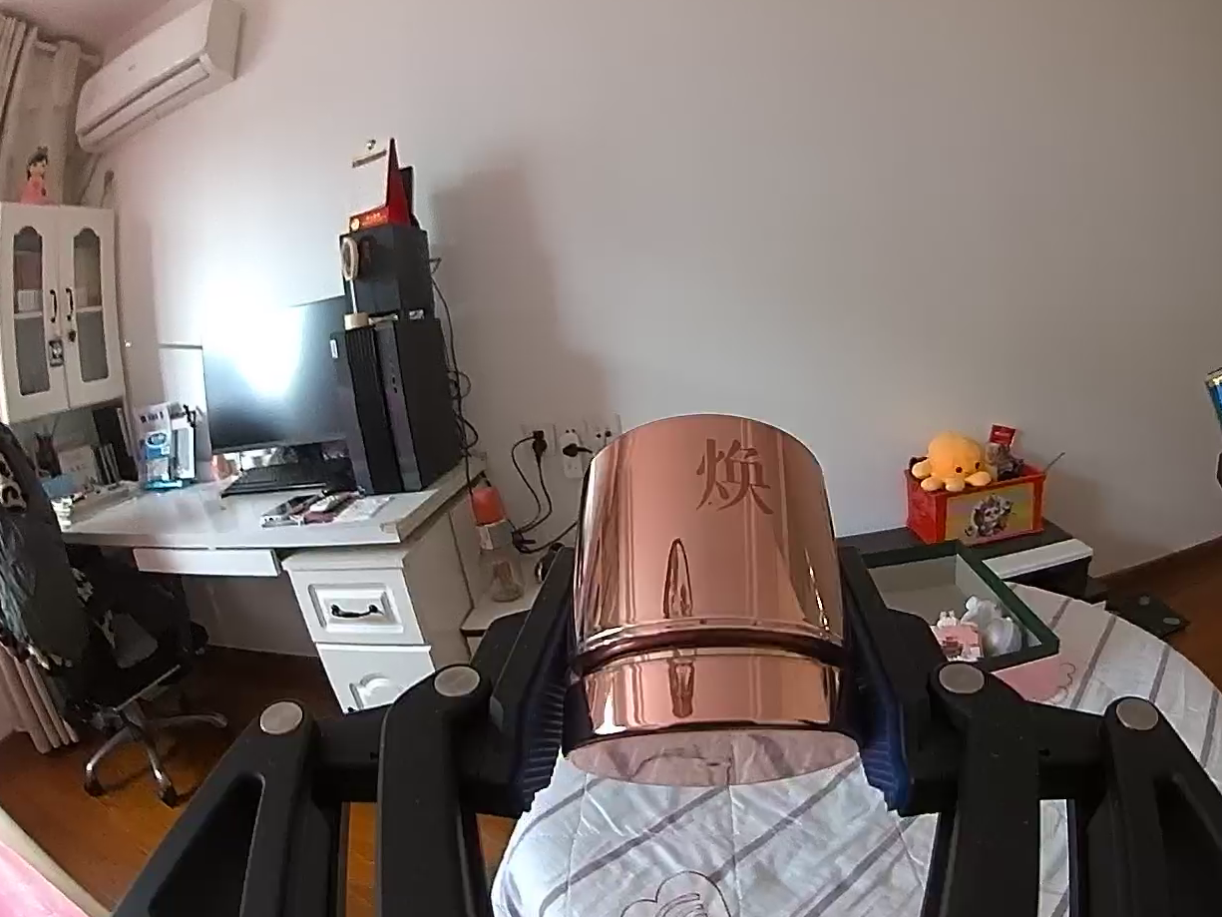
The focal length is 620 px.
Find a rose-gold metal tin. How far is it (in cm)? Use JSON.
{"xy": [707, 604], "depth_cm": 7.9}
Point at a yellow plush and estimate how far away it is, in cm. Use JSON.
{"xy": [952, 464], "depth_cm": 137.5}
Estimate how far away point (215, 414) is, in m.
1.33
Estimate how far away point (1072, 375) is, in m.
1.55
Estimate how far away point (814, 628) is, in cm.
8.1
